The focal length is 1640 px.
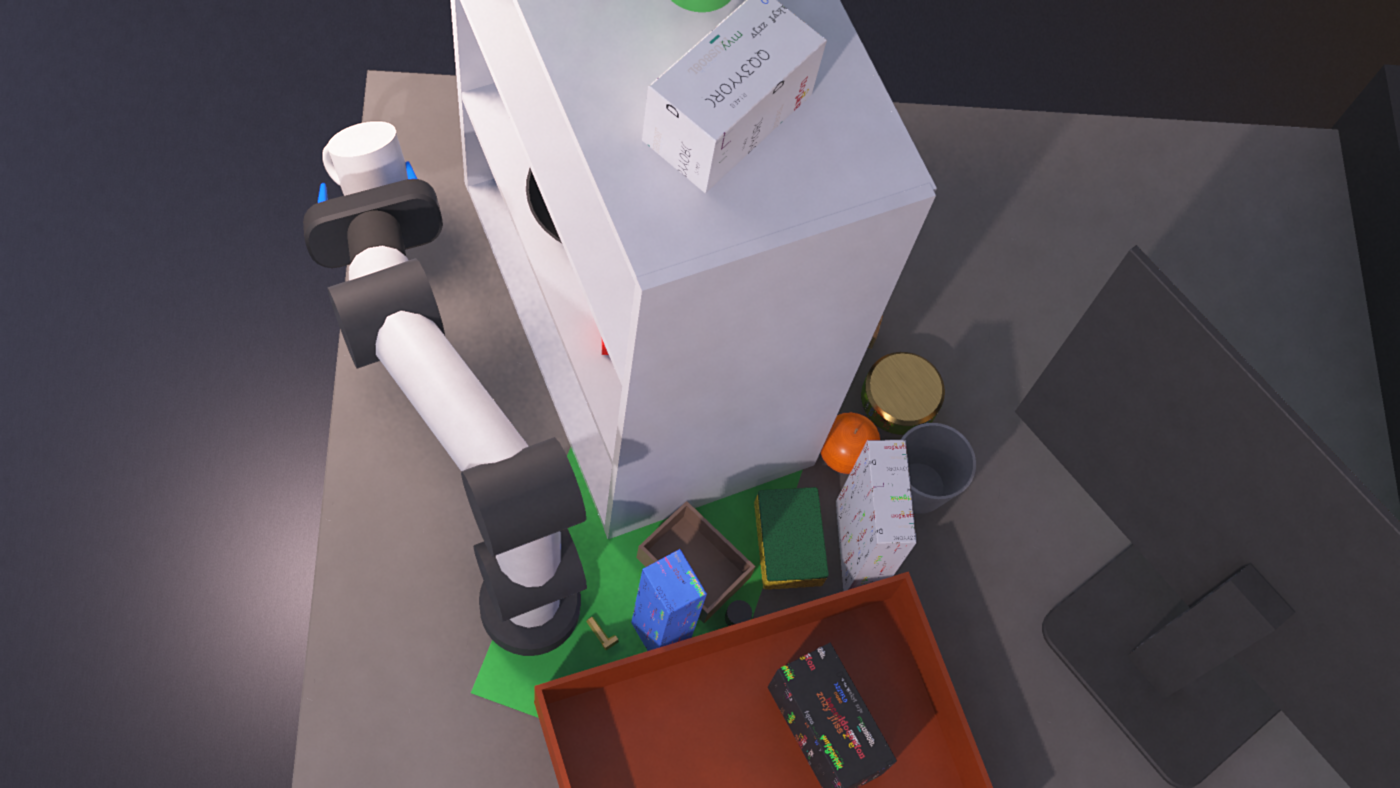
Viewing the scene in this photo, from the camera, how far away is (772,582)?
64.73 inches

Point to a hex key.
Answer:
(601,634)

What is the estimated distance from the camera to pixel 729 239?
3.857ft

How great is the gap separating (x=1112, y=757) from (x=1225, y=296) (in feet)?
1.805

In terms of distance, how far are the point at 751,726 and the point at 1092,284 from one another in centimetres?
63.8

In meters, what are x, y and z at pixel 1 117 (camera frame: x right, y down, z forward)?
(-1.055, -0.418, 2.485)

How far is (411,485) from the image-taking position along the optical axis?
167.8cm

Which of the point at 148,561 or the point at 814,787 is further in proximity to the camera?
the point at 148,561

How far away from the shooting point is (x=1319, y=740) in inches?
59.28

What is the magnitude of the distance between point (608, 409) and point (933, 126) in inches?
24.34

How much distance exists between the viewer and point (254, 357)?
2372mm

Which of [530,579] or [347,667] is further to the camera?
[347,667]

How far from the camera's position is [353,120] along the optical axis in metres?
2.539

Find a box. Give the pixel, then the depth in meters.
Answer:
(830, 720), 1.542 meters

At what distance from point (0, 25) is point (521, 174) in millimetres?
1357

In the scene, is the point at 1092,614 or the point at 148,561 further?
the point at 148,561

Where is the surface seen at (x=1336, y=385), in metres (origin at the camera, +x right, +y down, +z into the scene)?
(0.705, -0.009, 1.823)

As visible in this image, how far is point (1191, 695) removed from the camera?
5.440ft

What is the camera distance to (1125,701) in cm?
164.9
